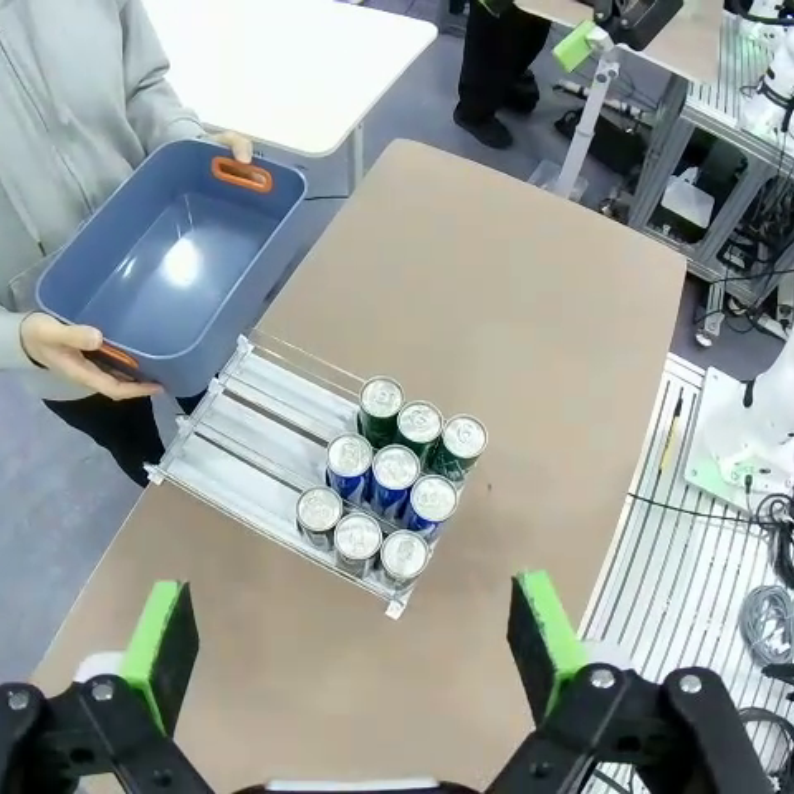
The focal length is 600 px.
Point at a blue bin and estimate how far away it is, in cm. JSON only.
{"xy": [176, 263], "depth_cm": 67.9}
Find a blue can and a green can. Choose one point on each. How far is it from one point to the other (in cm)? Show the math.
Blue can: at (396, 463), depth ≈ 64.1 cm
Green can: at (462, 442), depth ≈ 65.2 cm
Difference in the image plane ≈ 7.8 cm
Depth difference = 65.2 − 64.1 = 1.1 cm
Distance = √(difference in the image plane² + depth difference²) = √(7.8² + 1.1²) = 7.9 cm
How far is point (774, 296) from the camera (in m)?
1.95
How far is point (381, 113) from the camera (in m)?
2.47
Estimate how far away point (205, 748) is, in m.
0.63
